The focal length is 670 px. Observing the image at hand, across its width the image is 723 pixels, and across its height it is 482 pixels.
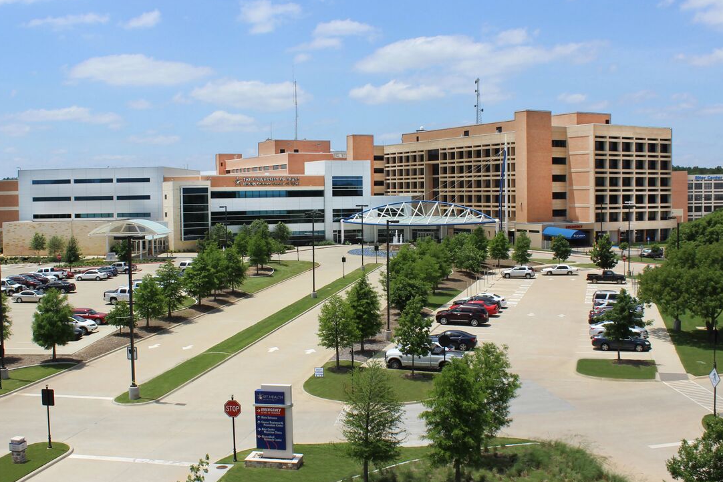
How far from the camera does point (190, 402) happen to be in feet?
97.4

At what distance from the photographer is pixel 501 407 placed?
22.7 m

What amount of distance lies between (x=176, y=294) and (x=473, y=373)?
30925 millimetres

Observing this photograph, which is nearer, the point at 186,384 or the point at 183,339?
the point at 186,384

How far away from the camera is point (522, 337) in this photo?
40.5 m

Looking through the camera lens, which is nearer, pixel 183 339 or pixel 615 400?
pixel 615 400

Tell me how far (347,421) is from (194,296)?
34.6 meters

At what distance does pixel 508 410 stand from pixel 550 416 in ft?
6.96

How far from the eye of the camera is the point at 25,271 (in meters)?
74.5

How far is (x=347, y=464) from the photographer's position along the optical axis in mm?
22638

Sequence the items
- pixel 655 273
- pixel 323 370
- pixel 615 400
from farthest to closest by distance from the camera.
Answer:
1. pixel 655 273
2. pixel 323 370
3. pixel 615 400

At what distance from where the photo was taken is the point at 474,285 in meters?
61.3

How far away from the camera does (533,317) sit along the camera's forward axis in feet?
152

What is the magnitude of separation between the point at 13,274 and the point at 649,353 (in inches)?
2442

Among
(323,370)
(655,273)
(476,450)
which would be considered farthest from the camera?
(655,273)

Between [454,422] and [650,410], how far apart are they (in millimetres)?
11206

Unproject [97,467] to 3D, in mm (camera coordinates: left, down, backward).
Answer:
(8666, 7452, -22160)

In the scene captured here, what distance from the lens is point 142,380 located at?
109 feet

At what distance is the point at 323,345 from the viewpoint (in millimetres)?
36207

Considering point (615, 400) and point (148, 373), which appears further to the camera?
point (148, 373)

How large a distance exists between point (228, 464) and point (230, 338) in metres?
19.7

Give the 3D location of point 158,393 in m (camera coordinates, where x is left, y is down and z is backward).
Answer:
(9.30, 7.00, -30.87)

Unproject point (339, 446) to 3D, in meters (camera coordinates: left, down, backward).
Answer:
(0.77, 7.12, -23.24)
